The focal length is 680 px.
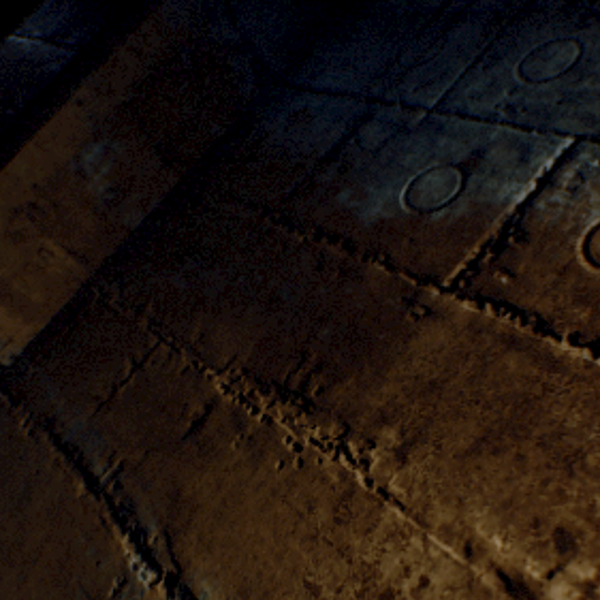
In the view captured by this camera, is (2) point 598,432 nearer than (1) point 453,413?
Yes

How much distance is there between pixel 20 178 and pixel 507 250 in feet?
3.29

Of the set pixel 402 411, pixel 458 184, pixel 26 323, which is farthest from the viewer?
pixel 26 323

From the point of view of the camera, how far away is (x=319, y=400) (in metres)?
1.08

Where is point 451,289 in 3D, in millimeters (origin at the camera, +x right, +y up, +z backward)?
(241, 8, -1099)

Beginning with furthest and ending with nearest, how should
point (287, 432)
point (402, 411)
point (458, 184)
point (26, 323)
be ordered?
point (26, 323) > point (458, 184) > point (287, 432) > point (402, 411)

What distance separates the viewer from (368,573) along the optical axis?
33.3 inches

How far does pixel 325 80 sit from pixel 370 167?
1.29 ft

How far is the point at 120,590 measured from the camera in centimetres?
103

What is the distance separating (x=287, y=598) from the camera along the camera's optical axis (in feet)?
2.88

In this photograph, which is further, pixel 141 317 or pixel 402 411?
pixel 141 317

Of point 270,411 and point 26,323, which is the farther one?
point 26,323

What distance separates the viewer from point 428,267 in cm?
116

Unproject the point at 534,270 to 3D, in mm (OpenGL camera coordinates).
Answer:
(353, 36, -1044)

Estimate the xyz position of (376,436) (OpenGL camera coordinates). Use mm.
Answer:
(114, -206, -983)

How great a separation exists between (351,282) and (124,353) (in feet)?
1.68

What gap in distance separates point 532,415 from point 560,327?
5.6 inches

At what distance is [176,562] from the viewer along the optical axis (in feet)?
3.31

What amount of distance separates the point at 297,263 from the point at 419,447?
507 mm

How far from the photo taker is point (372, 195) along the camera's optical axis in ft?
4.43

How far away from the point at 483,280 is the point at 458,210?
177mm

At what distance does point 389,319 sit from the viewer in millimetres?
1122

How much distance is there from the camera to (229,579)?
3.09 feet
